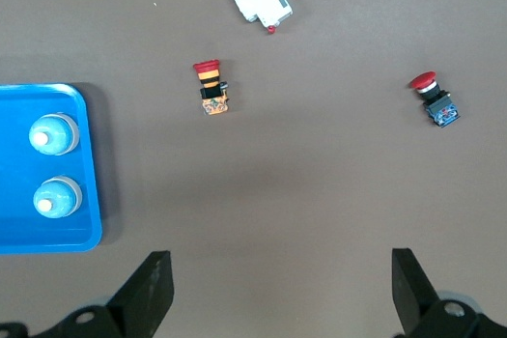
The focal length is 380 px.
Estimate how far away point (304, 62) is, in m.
0.558
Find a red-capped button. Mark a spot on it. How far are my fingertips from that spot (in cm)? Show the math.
Where the fingertips would meet: at (281, 256), depth ≈ 16.4 cm
Red-capped button: at (425, 79), depth ≈ 53.1 cm
Forward = object depth − fingertip depth = 53.1 − 16.4 = 36.7 cm
Right of the fingertips ≈ 18.0 cm
Down from the fingertips ≈ -11.8 cm
Distance = √(forward² + right² + down²) = √(36.7² + 18.0² + (-11.8)²) = 42.5 cm
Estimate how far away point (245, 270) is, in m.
0.613
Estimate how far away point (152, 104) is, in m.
0.572
